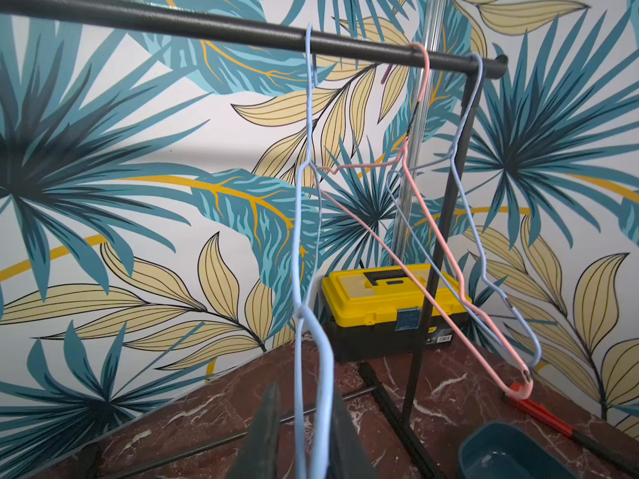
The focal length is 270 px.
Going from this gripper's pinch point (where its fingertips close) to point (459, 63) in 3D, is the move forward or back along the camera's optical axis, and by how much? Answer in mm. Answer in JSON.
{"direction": "forward", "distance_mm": 196}

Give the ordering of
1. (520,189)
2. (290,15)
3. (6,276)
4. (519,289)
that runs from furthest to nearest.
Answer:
(519,289) → (520,189) → (290,15) → (6,276)

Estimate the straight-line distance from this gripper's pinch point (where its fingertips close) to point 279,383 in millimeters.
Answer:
616

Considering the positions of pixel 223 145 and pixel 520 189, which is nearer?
pixel 223 145

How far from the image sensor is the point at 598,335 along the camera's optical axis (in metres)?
0.63

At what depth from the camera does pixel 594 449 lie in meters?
0.56

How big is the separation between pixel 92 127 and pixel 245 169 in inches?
10.23

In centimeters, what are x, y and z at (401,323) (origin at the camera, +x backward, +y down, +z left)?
(-67.6, 19.4, -19.8)

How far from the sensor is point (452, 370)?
71.5cm

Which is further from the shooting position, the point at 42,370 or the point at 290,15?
the point at 290,15

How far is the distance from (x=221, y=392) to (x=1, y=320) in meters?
0.41

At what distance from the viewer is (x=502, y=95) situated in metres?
0.67

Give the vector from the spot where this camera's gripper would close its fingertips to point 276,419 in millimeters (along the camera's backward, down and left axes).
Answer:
(19, -2, 5)

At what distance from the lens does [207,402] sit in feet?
1.91

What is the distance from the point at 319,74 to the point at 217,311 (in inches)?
22.06

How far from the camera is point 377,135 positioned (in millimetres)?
775

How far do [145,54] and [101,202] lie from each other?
23.1cm

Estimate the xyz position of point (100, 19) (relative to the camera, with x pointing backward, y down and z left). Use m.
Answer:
(-0.154, -0.126, 0.134)

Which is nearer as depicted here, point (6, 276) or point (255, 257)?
point (6, 276)

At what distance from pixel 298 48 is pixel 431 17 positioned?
0.73 metres

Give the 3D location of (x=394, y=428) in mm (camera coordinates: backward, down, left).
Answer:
(-565, 364, -152)

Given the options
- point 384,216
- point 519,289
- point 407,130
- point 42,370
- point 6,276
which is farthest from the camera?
point 384,216

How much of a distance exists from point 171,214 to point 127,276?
13.3 cm

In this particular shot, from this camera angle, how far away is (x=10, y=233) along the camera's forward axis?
1.162 ft

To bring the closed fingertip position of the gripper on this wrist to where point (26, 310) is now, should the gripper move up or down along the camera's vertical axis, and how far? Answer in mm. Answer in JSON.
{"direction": "down", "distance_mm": 55}

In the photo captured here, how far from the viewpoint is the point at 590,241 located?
0.61 meters

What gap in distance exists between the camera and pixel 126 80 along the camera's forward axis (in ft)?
1.28
